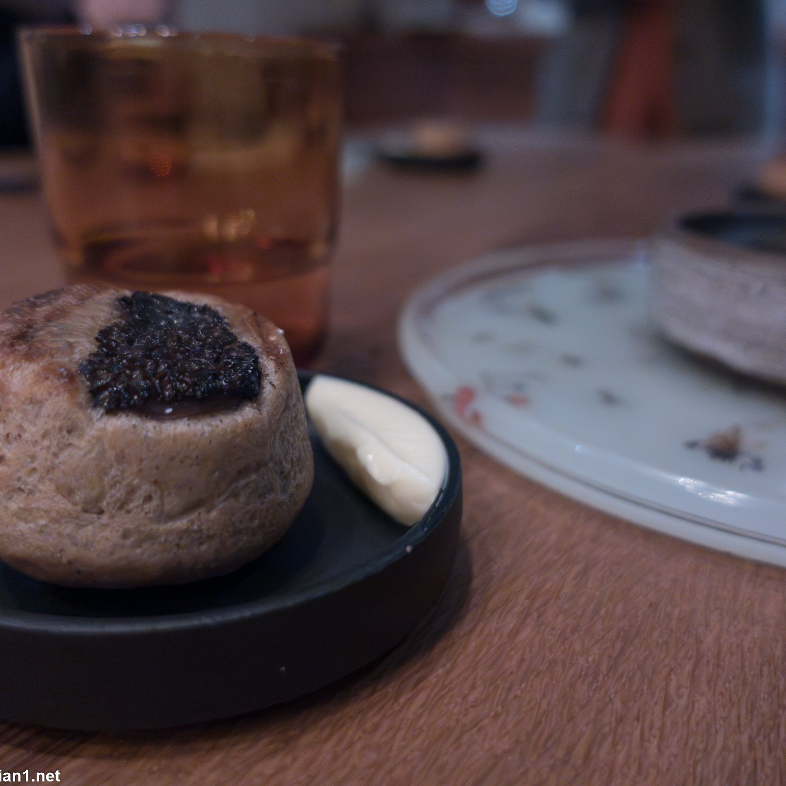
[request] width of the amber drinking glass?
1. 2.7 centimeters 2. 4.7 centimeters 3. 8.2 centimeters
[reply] 3.
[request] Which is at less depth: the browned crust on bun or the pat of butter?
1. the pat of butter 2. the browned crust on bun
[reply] 2.
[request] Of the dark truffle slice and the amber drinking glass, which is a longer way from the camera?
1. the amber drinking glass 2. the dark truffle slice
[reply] 1.
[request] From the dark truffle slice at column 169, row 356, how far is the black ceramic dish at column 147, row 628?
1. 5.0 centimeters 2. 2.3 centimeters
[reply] 1.
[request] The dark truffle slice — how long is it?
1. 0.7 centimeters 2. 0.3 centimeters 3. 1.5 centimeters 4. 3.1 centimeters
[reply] 4.
